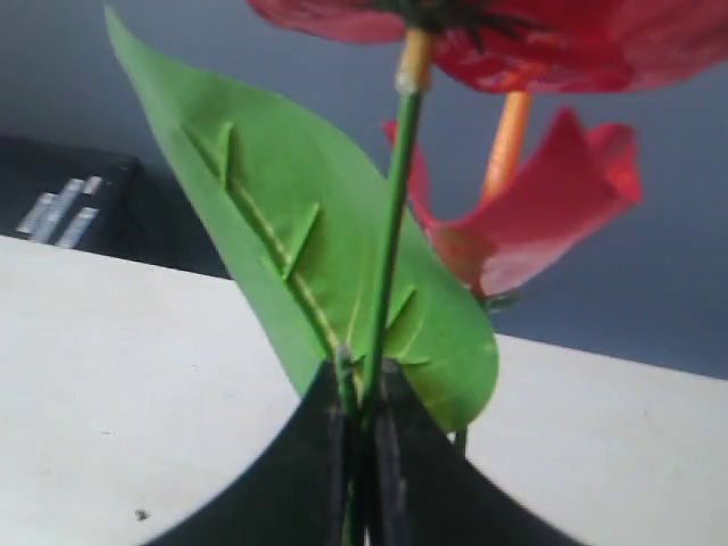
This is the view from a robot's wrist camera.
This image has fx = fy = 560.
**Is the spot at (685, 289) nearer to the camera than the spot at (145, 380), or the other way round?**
spot at (145, 380)

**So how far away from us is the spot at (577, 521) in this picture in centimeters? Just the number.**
34.0

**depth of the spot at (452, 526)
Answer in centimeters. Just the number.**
6.2

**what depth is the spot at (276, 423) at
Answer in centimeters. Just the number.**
38.1

